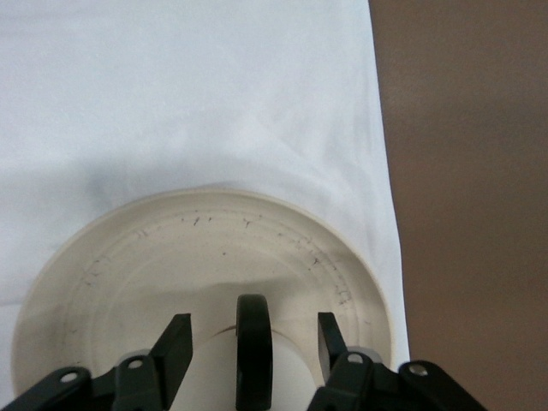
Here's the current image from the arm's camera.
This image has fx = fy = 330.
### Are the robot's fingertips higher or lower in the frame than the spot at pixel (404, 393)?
higher

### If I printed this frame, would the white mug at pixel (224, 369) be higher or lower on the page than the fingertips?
lower

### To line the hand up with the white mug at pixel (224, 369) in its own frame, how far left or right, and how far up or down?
2.0 cm to the left, 4.2 cm down

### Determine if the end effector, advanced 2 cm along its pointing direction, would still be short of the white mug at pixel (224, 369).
yes

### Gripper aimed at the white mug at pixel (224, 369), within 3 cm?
no

